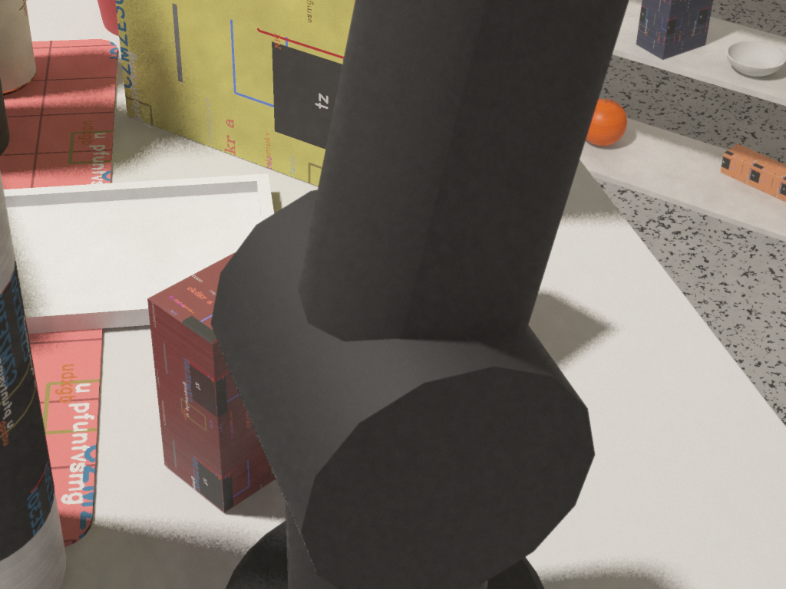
<question>Check which of the spot at pixel (113, 97) and the spot at pixel (774, 386) is farther from the camera.</question>
<answer>the spot at pixel (774, 386)</answer>
<question>Do you think the spot at pixel (687, 91) or the spot at pixel (438, 164) is closer to the camera?</question>
<answer>the spot at pixel (438, 164)</answer>
<question>Which is further into the scene, the spot at pixel (281, 505) or the spot at pixel (124, 41)?</question>
<answer>the spot at pixel (124, 41)</answer>
<question>Guess how far the spot at pixel (538, 48) is from the lens. Use meters.</question>
<answer>0.353 m</answer>
<question>The spot at pixel (281, 505) to the spot at pixel (113, 97), how far? Use meters.</question>
<answer>0.365 m</answer>
<question>what's the real distance the spot at pixel (438, 164) to the spot at pixel (687, 91)
Use meters.</question>
<answer>2.402 m</answer>
<question>Roughly how far is the spot at pixel (774, 386) from the spot at pixel (538, 48) in the actual scene? Use meters.</question>
<answer>1.742 m</answer>
